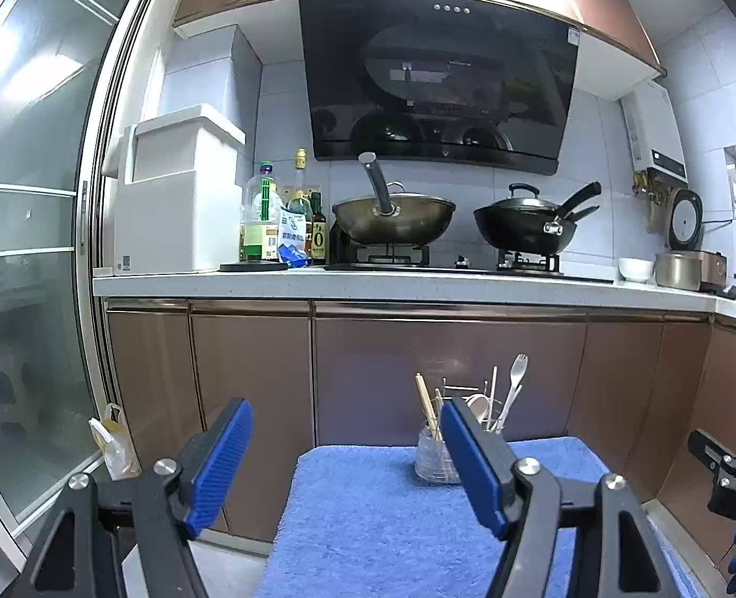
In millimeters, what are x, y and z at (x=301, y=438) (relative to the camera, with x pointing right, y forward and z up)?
(-134, 613, -285)

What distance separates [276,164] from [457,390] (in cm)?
97.6

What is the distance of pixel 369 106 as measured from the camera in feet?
2.928

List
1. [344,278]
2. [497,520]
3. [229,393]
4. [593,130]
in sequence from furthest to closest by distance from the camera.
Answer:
[593,130] → [229,393] → [344,278] → [497,520]

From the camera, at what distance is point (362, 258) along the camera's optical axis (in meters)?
0.941

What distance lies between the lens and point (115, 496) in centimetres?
5.5

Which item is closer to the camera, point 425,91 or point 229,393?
point 229,393

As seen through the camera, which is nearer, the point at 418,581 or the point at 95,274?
the point at 418,581

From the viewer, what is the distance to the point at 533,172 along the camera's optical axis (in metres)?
1.030

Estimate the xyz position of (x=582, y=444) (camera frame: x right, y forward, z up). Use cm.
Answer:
(46.9, 53.7, -30.4)

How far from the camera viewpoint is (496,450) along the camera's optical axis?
8.3cm

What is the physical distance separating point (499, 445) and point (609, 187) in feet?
4.861

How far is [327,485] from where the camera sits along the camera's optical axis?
0.478m

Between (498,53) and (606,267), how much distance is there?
935mm

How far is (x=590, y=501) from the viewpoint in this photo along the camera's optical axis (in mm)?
61

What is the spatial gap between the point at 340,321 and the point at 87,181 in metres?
0.842

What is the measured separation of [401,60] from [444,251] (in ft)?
2.163

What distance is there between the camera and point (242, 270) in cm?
60.4

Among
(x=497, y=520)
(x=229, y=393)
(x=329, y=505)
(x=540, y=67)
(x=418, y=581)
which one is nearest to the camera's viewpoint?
(x=497, y=520)

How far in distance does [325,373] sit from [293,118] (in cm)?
96.2

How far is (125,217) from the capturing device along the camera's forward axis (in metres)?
0.559

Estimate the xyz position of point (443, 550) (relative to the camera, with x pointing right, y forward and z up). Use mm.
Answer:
(108, 331, -334)
